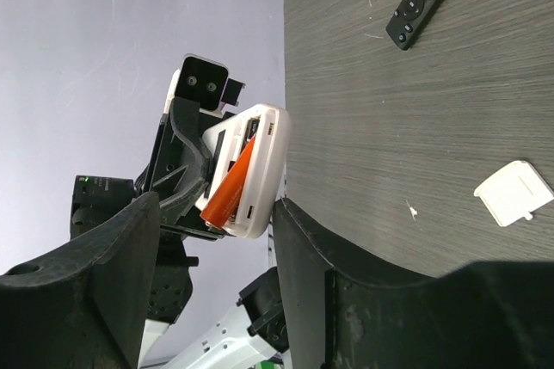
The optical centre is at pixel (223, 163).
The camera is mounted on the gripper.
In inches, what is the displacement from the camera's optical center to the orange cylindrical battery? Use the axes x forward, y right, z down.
5.8, 0.1, 0.4
